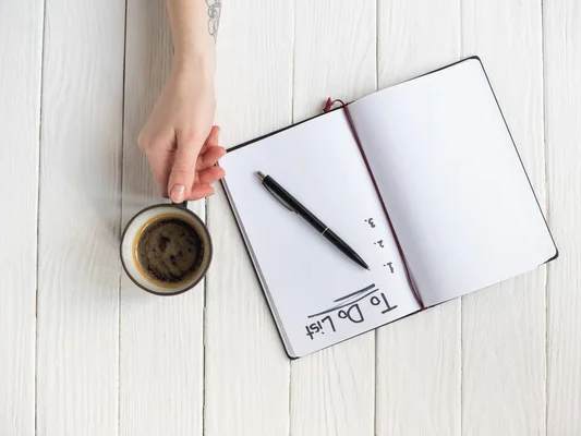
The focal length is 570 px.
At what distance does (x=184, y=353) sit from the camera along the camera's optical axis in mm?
765

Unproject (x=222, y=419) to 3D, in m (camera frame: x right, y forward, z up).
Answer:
(-0.09, 0.76, -0.27)

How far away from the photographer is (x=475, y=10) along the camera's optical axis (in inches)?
31.6

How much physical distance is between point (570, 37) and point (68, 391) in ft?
2.78

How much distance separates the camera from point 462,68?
0.78 meters

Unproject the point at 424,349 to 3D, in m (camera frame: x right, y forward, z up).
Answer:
(0.18, 0.78, -0.18)

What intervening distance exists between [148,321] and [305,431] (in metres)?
0.26

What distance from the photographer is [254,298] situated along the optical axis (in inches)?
30.3

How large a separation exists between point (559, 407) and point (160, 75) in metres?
0.71

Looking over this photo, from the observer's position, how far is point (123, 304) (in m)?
0.77

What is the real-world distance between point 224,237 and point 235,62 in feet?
0.79

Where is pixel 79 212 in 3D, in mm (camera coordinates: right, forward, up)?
(-283, 769, 8)

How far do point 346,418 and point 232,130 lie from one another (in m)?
0.42

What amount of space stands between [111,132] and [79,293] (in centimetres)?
22

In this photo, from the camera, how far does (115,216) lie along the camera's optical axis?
0.77m

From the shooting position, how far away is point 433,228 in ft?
2.48

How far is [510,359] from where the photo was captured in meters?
0.78

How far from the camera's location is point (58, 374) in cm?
76
